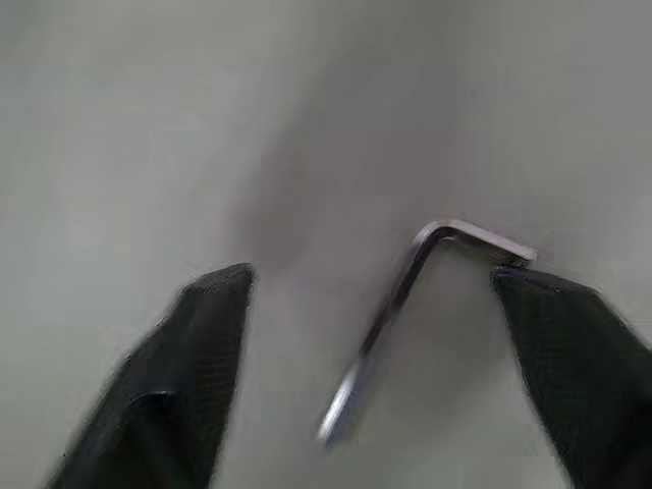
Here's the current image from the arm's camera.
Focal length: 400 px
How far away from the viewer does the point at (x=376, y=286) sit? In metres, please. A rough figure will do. about 0.11 m
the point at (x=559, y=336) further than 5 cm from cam yes
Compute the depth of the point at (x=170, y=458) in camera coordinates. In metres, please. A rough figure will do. about 0.06 m
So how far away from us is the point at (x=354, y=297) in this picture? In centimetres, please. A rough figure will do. about 11 cm
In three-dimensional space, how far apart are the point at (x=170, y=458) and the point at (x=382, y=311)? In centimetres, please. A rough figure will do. about 6 cm
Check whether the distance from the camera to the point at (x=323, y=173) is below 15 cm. yes
